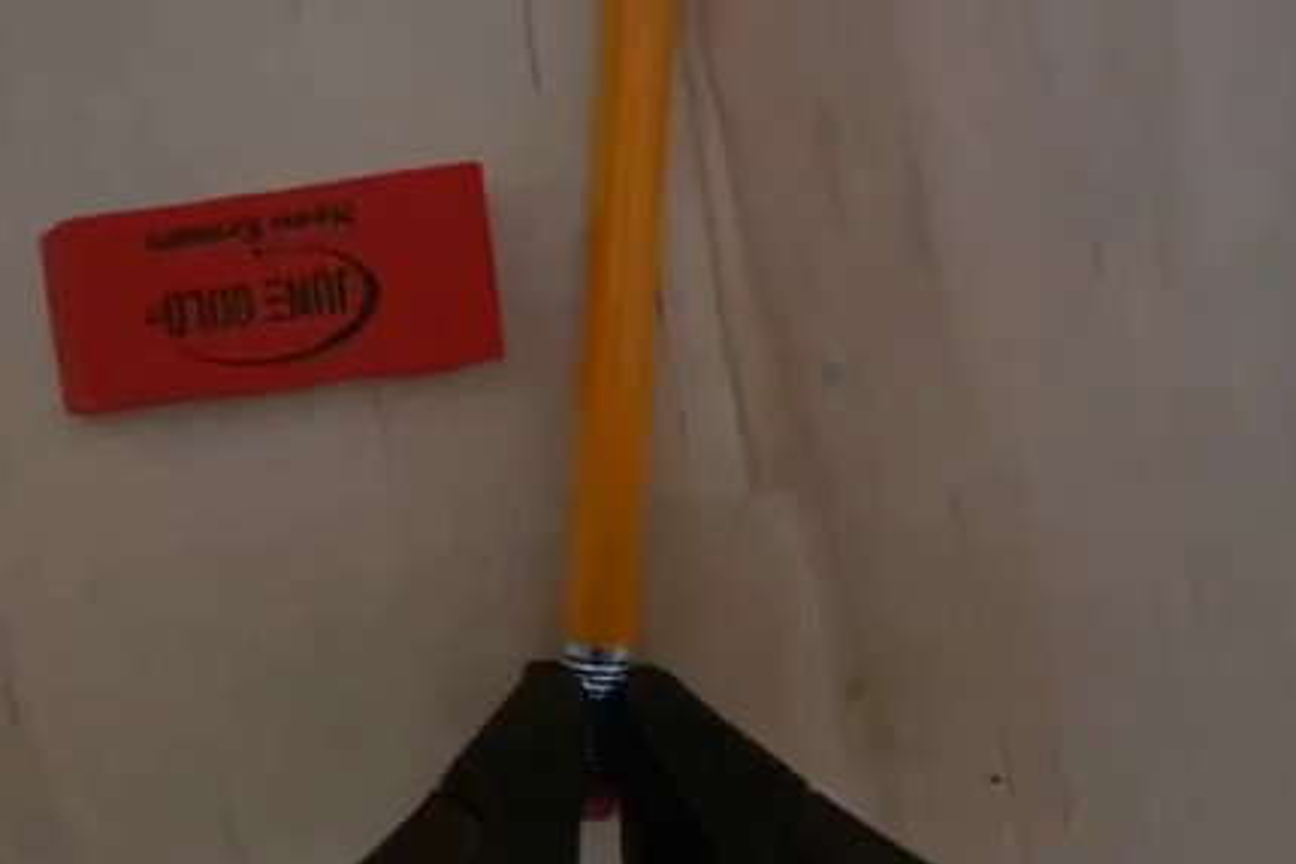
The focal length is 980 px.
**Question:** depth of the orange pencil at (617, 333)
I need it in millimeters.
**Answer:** 89 mm

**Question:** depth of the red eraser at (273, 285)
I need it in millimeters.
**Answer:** 89 mm

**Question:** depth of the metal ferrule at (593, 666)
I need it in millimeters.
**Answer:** 95 mm

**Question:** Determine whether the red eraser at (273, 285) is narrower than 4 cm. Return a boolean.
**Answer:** True

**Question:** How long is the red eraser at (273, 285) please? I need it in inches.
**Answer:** 1.6 in

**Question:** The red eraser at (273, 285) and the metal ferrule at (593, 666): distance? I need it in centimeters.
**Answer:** 4.7 cm

